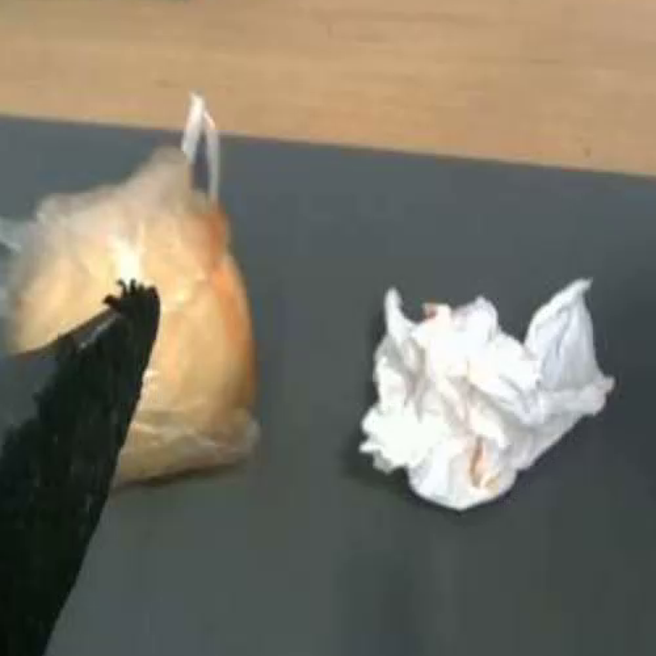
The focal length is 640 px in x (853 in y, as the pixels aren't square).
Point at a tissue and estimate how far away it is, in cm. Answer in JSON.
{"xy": [475, 402], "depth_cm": 20.8}
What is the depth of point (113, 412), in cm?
10.6
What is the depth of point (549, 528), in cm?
21.5
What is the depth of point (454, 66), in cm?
42.3
